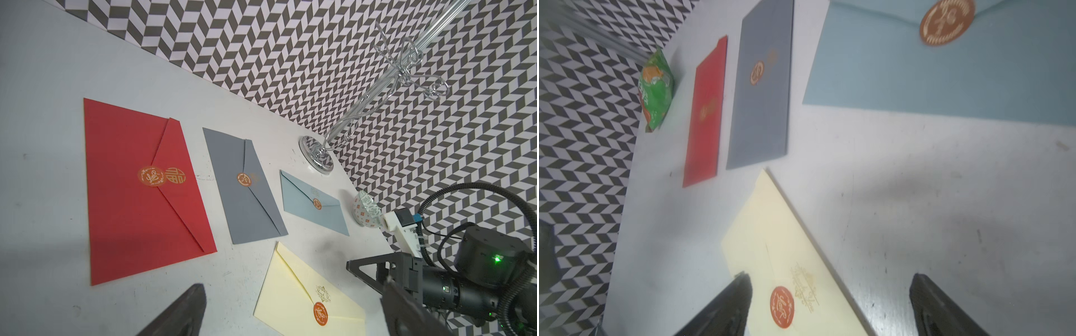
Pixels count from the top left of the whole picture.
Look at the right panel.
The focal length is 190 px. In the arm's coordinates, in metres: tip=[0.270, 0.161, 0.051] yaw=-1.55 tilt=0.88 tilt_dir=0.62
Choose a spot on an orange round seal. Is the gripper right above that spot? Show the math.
Orange round seal: at (782, 306)
Spot straight below the gripper: (854, 266)
Gap right in the image: about -0.069 m
Gap up in the image: about -0.039 m
Image right, in the arm's axes = (cos(yaw), sin(yaw)) = (cos(-1.55), sin(-1.55)) = (0.021, -1.000)
Image up, in the arm's axes = (-sin(yaw), cos(yaw)) = (1.000, 0.021)
Move = gap right * image right + gap up * image up = -0.069 * (0.021, -1.000) + (-0.039) * (1.000, 0.021) = (-0.040, 0.068) m
New position = tip + move = (0.270, 0.161) + (-0.040, 0.068) = (0.230, 0.229) m
Distance to move = sqrt((-0.040)^2 + 0.068^2) = 0.079 m
Lined up (within 0.02 m)? 0.079 >= 0.02, so no
